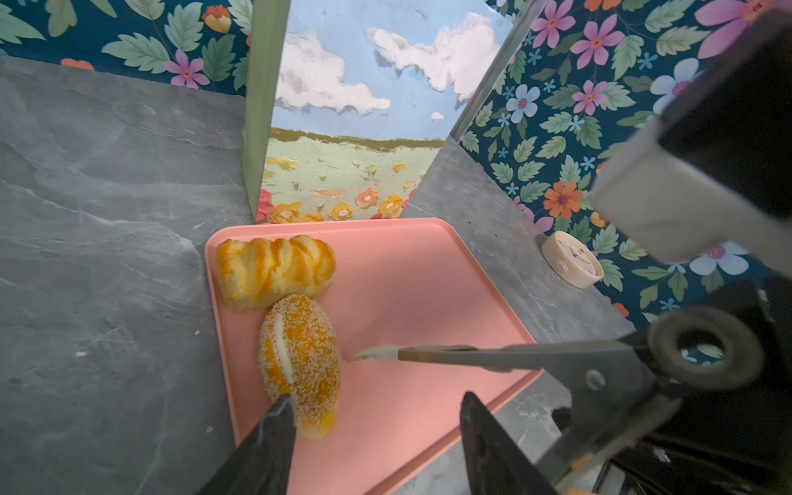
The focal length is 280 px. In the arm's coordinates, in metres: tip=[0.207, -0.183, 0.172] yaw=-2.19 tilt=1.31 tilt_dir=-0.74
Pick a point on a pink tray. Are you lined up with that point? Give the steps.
Pink tray: at (413, 293)
Going straight down, the gripper lands at: (284, 491)
Error right in the picture ≈ 0.121 m
Error up in the picture ≈ 0.197 m
Picture right, in the arm's axes = (cos(yaw), sin(yaw)) = (cos(-2.19), sin(-2.19)) = (-0.580, -0.814)
Picture up, in the arm's axes = (-sin(yaw), cos(yaw)) = (0.814, -0.580)
Move = error right * picture right + error up * picture up = 0.121 * (-0.580, -0.814) + 0.197 * (0.814, -0.580) = (0.090, -0.213) m
Target = tip + move = (0.207, -0.183) + (0.090, -0.213) = (0.297, -0.396) m
Distance to move = sqrt(0.090^2 + (-0.213)^2) = 0.231 m
Lined up (within 0.02 m)? 0.231 >= 0.02, so no
